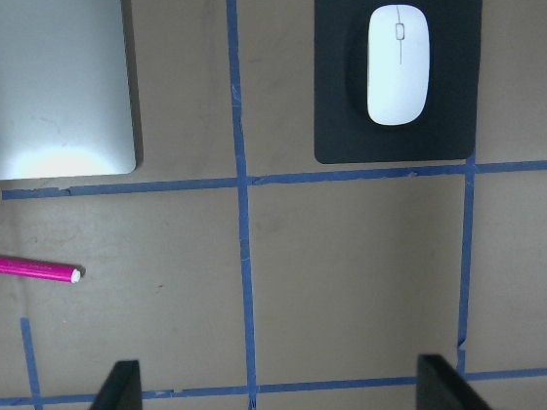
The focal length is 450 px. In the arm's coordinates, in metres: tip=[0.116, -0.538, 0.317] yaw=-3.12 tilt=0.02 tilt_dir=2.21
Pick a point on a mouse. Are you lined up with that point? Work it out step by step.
Mouse: at (397, 64)
Spot straight below the gripper: (252, 223)
Gap right in the picture ≈ 0.138 m
Gap up in the picture ≈ 0.151 m
Picture right, in the arm's axes = (cos(yaw), sin(yaw)) = (cos(-3.12), sin(-3.12)) = (-1.000, -0.022)
Picture up, in the arm's axes = (-sin(yaw), cos(yaw)) = (0.022, -1.000)
Move = gap right × picture right + gap up × picture up = 0.138 × (-1.000, -0.022) + 0.151 × (0.022, -1.000) = (-0.135, -0.154) m
Target = tip + move = (0.116, -0.538) + (-0.135, -0.154) = (-0.019, -0.692) m
Length of the move = √((-0.135)² + (-0.154)²) = 0.205 m
Lined up (within 0.02 m)? 0.205 ≥ 0.02, so no
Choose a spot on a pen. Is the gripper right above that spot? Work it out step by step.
Pen: at (17, 267)
Spot straight below the gripper: (252, 223)
Gap right in the picture ≈ -0.244 m
Gap up in the picture ≈ -0.038 m
Picture right, in the arm's axes = (cos(yaw), sin(yaw)) = (cos(-3.12), sin(-3.12)) = (-1.000, -0.022)
Picture up, in the arm's axes = (-sin(yaw), cos(yaw)) = (0.022, -1.000)
Move = gap right × picture right + gap up × picture up = -0.244 × (-1.000, -0.022) + (-0.038) × (0.022, -1.000) = (0.243, 0.043) m
Target = tip + move = (0.116, -0.538) + (0.243, 0.043) = (0.359, -0.495) m
Length of the move = √(0.243² + 0.043²) = 0.247 m
Lined up (within 0.02 m)? 0.247 ≥ 0.02, so no
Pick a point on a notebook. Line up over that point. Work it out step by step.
Notebook: at (26, 78)
Spot straight below the gripper: (252, 223)
Gap right in the picture ≈ -0.214 m
Gap up in the picture ≈ 0.151 m
Picture right, in the arm's axes = (cos(yaw), sin(yaw)) = (cos(-3.12), sin(-3.12)) = (-1.000, -0.022)
Picture up, in the arm's axes = (-sin(yaw), cos(yaw)) = (0.022, -1.000)
Move = gap right × picture right + gap up × picture up = -0.214 × (-1.000, -0.022) + 0.151 × (0.022, -1.000) = (0.217, -0.146) m
Target = tip + move = (0.116, -0.538) + (0.217, -0.146) = (0.333, -0.684) m
Length of the move = √(0.217² + (-0.146)²) = 0.262 m
Lined up already (within 0.02 m)? 0.262 ≥ 0.02, so no
